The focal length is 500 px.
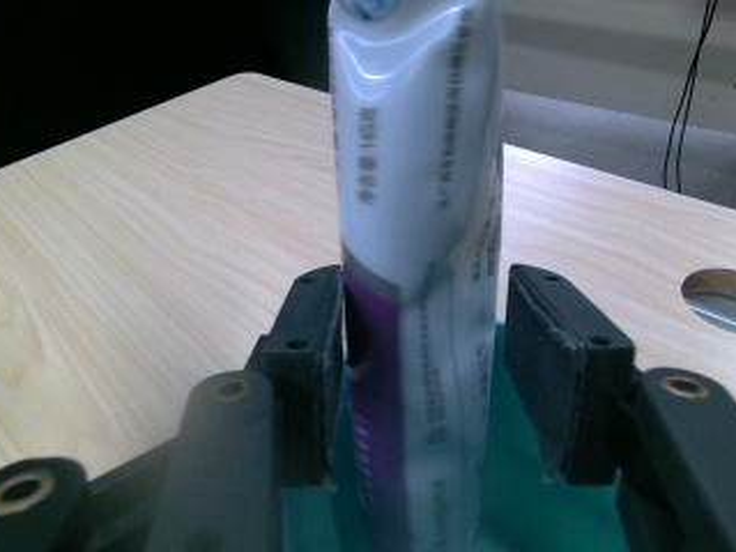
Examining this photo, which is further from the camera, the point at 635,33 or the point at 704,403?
the point at 635,33

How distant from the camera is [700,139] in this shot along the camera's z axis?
4.235 ft

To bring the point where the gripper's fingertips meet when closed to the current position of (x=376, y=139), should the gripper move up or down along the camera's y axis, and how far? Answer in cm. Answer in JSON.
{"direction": "up", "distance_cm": 2.7}

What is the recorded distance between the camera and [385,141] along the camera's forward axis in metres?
0.07

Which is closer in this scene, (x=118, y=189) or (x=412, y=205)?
(x=412, y=205)

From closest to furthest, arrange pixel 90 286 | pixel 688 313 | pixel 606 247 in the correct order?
pixel 688 313 → pixel 606 247 → pixel 90 286

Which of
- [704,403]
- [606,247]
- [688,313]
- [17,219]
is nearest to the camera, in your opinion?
[704,403]

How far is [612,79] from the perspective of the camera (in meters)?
1.30

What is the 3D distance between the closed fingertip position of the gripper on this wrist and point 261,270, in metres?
0.22

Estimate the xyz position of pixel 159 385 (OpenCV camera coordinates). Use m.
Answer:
(-0.106, 0.056, 0.257)

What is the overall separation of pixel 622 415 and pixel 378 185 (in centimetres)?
4.9

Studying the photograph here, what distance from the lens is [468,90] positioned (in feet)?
0.23

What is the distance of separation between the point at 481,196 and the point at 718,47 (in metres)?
1.37

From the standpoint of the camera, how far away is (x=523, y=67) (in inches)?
57.74

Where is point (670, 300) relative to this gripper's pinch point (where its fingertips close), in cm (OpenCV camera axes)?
(14.8, 0.6, 14.7)

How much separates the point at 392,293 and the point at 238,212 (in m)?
0.31

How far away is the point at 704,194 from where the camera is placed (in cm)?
136.1

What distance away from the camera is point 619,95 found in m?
1.31

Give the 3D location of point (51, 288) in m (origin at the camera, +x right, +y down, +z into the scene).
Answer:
(-0.207, 0.008, 0.331)

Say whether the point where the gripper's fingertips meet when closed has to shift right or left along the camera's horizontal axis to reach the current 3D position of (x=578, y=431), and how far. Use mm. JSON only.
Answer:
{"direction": "right", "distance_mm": 20}

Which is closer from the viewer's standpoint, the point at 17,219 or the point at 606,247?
the point at 606,247

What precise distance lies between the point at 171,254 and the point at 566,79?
137.2cm

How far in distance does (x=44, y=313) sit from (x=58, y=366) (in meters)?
0.05

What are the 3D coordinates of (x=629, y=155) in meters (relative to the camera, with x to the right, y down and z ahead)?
(0.803, -0.372, 1.510)

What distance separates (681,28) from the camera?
3.691ft

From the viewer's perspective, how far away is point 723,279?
0.895 feet

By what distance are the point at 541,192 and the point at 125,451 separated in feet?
0.97
